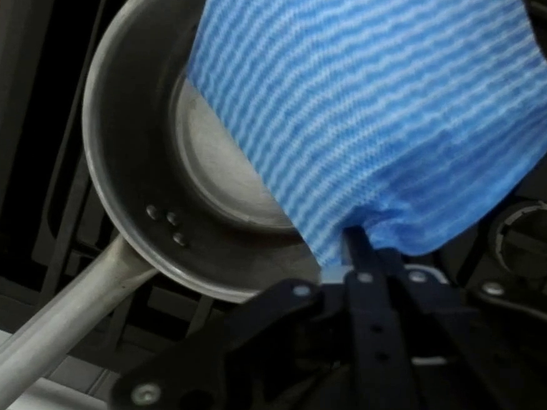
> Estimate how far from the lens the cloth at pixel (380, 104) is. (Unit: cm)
It's about 16.2 cm away.
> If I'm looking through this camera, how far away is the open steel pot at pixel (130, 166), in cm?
22.7 cm from the camera.
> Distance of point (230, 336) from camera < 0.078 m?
No
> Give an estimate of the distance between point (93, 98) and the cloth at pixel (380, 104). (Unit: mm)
120 mm or so.
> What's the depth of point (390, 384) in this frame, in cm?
The depth is 7.8 cm.
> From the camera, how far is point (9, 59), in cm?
The depth is 27.0 cm.
